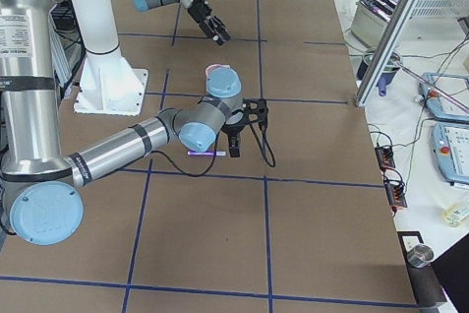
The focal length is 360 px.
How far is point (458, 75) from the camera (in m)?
1.712
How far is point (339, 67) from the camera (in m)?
1.581
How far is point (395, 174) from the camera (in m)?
1.359
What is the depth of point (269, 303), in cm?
99.7
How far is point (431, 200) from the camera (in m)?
1.314
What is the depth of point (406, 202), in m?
1.287
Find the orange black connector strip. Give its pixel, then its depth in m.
(396, 191), 1.281 m
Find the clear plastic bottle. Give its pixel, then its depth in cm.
(455, 214), 120.8 cm
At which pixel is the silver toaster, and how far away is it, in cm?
(374, 12), 175.2 cm
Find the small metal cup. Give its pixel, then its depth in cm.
(420, 256), 108.6 cm
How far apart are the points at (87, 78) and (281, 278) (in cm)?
104.5
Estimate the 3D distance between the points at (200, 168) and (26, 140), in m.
0.722
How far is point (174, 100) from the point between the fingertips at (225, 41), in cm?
29.7
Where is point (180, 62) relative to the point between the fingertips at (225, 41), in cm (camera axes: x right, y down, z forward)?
-18.0, -0.4, 24.1
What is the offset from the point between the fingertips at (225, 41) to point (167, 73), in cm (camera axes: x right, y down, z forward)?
-23.3, 5.6, 20.1
